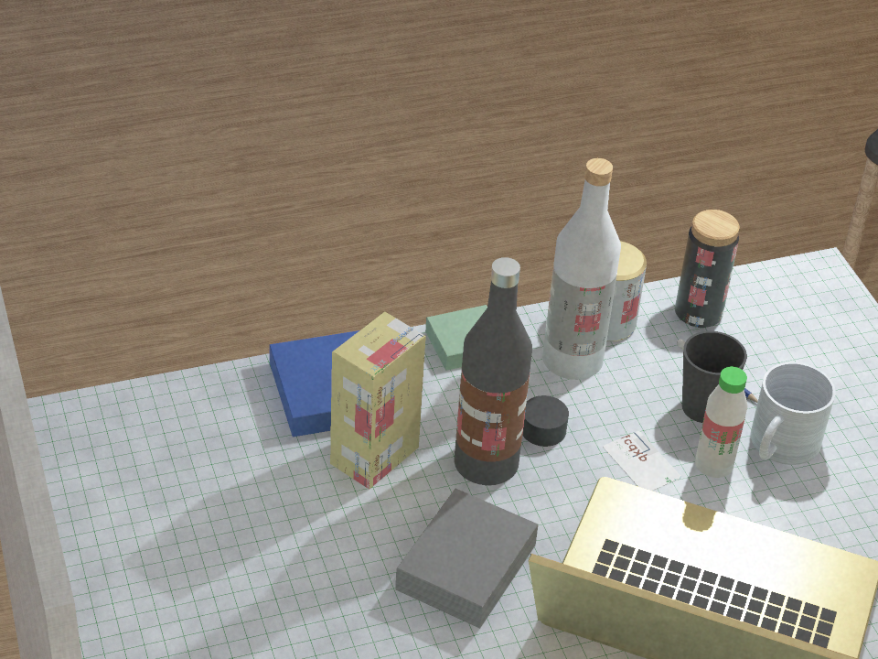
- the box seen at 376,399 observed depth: 2.02 metres
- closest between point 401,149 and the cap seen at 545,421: the cap seen at 545,421
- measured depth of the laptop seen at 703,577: 2.02 metres
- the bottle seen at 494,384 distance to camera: 2.01 metres
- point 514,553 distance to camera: 2.00 metres
